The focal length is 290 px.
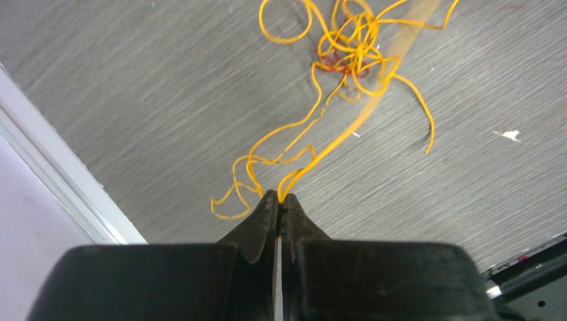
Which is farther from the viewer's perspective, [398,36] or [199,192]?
[199,192]

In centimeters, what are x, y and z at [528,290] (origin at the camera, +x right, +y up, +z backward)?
(21.5, -11.3, -25.1)

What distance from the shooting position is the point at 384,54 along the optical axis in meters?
0.222

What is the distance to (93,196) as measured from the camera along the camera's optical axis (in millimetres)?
279

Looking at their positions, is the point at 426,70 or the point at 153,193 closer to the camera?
the point at 426,70

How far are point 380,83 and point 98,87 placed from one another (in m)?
0.237

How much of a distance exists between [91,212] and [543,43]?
1.371ft

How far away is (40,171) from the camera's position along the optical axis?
0.983ft

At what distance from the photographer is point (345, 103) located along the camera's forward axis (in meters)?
0.233

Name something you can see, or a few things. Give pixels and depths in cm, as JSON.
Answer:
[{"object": "grey table", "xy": [133, 79], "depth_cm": 24.3}]

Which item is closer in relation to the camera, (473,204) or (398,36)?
(398,36)

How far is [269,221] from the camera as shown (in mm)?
101

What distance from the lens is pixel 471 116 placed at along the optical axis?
22.7 cm

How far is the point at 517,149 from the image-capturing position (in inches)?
9.05

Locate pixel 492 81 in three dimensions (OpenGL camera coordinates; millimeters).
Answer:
(161, 62, -220)

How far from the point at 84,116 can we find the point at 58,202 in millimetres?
123

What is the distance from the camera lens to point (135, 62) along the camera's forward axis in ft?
0.787

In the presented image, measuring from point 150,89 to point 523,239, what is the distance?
344mm
